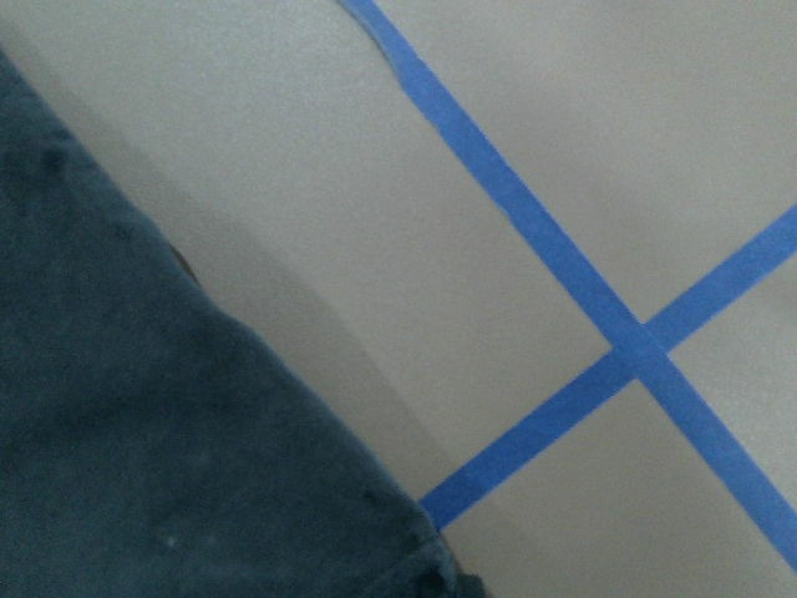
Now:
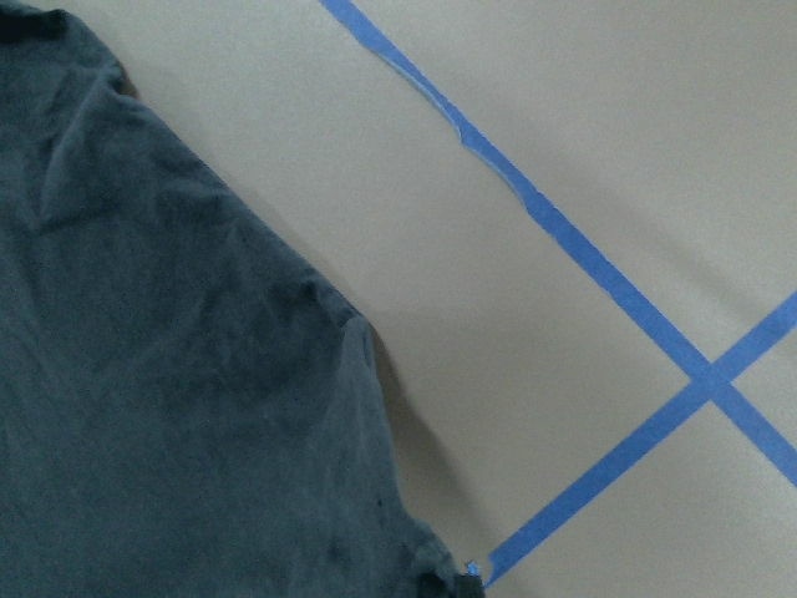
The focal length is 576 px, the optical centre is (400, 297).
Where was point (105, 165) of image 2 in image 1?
out of view
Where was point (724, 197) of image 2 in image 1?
[672, 96]
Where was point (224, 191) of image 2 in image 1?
out of view
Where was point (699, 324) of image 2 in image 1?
[627, 267]
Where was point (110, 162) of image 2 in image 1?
out of view
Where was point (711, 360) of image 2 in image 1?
[641, 320]
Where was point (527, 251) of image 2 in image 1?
[401, 146]
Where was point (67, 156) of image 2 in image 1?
out of view
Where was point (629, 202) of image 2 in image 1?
[546, 92]
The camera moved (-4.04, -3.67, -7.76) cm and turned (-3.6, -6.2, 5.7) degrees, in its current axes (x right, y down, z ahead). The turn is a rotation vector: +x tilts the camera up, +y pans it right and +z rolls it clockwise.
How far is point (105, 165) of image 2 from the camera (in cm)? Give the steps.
Match in image 1: out of view, so can't triangulate
Depth by eye: about 27.7 cm
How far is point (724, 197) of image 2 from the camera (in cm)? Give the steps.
Match in image 1: (672, 96)
Lens distortion: small
With the camera's turn undone = (672, 96) rotated by (3.6, 6.2, -5.7) degrees = (736, 9)
Parallax in y = 9 - 197 = -188 px
Pixels from centre = 9 - 297 = -288 px
Depth = (focal length * move down - pixels from centre * move ahead) / parallax = (576 * (-3.67) - (-288) * (-7.76)) / (-188) = (-2113.92 - 2234.88) / (-188) = -4348.8 / (-188) = 23.1 cm
